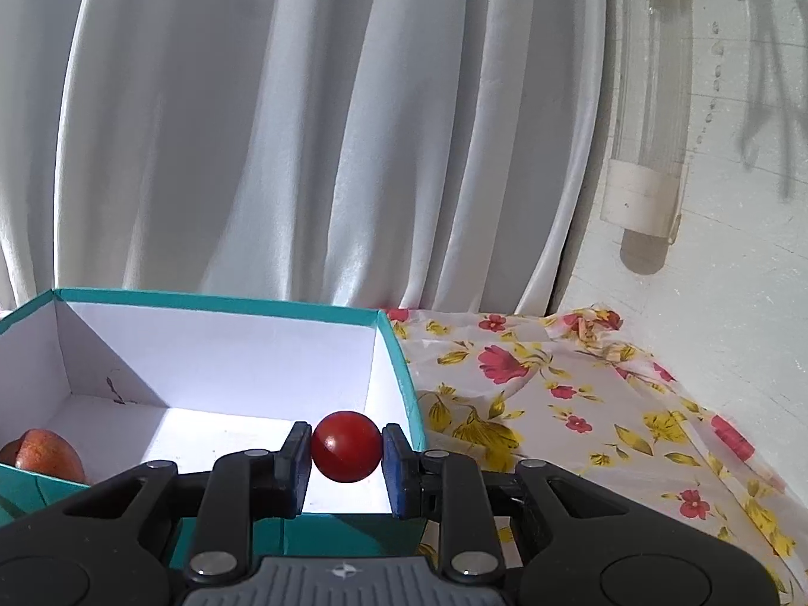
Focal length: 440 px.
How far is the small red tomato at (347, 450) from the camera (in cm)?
13.4
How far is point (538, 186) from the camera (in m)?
0.58
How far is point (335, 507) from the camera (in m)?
0.29
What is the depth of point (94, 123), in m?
0.40
